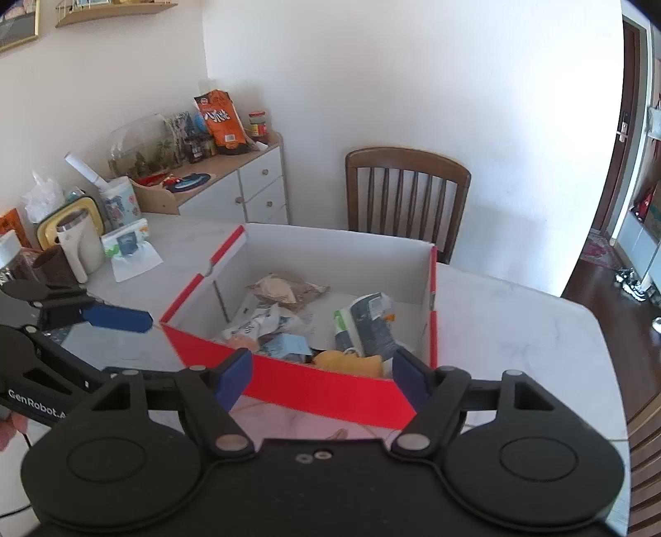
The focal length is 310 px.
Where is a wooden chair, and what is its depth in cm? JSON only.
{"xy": [405, 193], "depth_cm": 109.7}
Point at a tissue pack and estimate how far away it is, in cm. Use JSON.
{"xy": [123, 244], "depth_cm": 54.6}
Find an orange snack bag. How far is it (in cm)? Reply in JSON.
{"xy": [223, 123], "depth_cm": 95.9}
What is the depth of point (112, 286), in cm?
51.5
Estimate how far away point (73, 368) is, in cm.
10.3
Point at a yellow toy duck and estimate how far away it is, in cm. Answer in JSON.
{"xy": [347, 364], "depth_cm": 28.8}
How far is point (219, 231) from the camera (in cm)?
64.7
